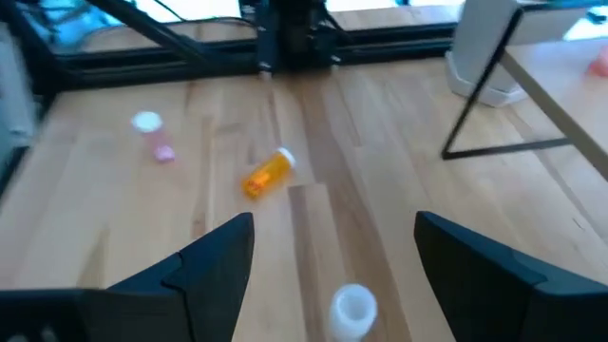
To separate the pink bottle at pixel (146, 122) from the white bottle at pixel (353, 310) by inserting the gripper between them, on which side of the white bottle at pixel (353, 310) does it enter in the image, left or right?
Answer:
left
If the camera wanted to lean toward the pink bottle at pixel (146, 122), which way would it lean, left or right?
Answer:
left
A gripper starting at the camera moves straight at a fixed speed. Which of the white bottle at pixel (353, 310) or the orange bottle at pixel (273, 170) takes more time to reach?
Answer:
the orange bottle
